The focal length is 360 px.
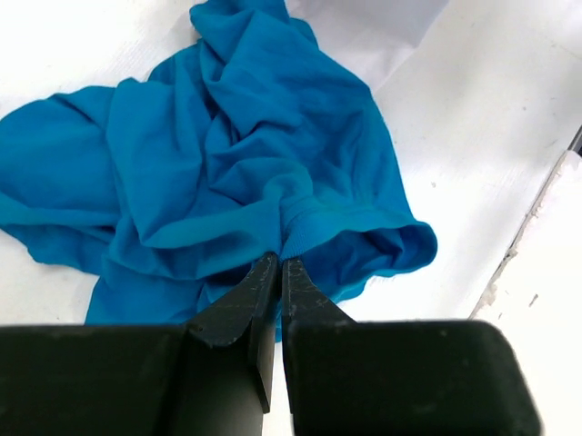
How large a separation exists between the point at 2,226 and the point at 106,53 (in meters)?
0.168

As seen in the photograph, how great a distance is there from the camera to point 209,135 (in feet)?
0.883

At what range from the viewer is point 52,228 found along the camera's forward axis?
0.278 metres

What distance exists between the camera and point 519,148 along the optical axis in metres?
0.398

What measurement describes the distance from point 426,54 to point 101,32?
318mm

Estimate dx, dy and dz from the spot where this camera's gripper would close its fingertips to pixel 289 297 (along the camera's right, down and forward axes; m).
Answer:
(0.005, 0.004, -0.054)

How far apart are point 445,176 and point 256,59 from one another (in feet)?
0.747

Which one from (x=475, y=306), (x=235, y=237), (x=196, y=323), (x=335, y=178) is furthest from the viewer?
(x=475, y=306)

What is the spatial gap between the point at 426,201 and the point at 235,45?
9.32 inches

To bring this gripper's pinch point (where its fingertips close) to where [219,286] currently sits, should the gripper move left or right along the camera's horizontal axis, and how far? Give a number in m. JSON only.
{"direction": "left", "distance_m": 0.051}

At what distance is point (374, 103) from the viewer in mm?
328

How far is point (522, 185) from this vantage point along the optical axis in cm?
39.7

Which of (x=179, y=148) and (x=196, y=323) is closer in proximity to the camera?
(x=196, y=323)

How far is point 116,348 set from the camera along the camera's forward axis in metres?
0.032

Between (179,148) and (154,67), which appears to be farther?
(154,67)

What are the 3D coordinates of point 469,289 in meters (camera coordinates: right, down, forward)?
(0.187, 0.070, 0.376)

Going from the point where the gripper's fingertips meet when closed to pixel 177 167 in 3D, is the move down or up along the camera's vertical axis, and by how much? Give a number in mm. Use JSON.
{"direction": "up", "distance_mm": 56}

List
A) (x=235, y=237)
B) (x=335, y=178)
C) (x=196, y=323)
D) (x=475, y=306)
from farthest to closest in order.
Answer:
(x=475, y=306) → (x=335, y=178) → (x=235, y=237) → (x=196, y=323)

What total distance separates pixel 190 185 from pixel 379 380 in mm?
248

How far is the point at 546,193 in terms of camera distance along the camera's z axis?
0.400 meters

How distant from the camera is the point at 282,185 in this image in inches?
9.82

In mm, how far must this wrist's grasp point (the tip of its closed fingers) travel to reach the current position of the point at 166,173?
142

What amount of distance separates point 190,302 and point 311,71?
0.726 feet

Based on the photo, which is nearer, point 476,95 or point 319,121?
point 319,121

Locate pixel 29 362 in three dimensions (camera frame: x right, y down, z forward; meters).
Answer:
(-0.024, 0.012, 0.031)

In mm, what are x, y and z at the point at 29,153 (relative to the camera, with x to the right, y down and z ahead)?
(-193, -51, 257)

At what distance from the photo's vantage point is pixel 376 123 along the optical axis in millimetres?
328
